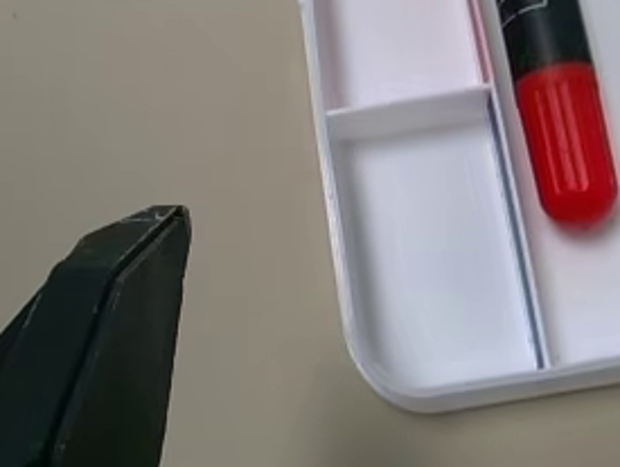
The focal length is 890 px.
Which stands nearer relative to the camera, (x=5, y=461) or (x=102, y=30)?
(x=5, y=461)

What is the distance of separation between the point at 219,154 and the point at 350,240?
0.04 meters

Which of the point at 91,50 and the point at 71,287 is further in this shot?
the point at 91,50

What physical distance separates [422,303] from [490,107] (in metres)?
0.05

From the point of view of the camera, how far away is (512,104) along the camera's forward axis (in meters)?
0.19

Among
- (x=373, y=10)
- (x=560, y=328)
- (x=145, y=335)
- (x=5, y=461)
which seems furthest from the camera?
(x=373, y=10)

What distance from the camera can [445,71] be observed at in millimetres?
198

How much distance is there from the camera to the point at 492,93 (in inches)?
7.38

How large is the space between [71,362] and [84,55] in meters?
0.15

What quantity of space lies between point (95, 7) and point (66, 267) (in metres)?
0.14

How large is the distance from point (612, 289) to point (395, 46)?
0.07m

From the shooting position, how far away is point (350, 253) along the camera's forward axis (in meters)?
0.19

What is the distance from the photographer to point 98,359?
0.09m

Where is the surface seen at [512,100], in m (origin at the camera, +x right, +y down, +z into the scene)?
(0.045, -0.029, 0.193)

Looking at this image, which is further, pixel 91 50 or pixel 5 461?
pixel 91 50

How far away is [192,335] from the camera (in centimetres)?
19.4

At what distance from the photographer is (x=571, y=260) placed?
18.0cm

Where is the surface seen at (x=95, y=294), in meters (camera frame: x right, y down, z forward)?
(-0.022, 0.006, 0.095)

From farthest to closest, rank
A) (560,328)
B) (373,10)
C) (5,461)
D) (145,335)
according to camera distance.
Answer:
1. (373,10)
2. (560,328)
3. (145,335)
4. (5,461)

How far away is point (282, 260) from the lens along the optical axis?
0.640 feet

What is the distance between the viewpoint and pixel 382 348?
183 millimetres

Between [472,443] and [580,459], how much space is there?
0.02 m

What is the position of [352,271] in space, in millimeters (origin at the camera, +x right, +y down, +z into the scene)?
(9, 8, 189)
